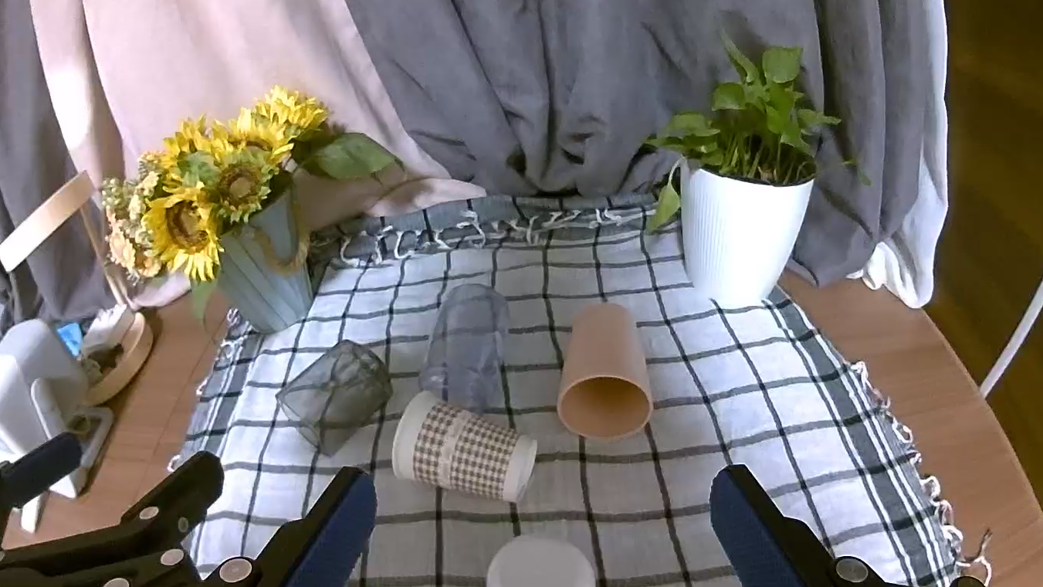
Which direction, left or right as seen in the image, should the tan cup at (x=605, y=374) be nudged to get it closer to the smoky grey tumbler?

left

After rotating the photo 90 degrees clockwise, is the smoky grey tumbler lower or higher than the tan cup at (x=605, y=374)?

higher

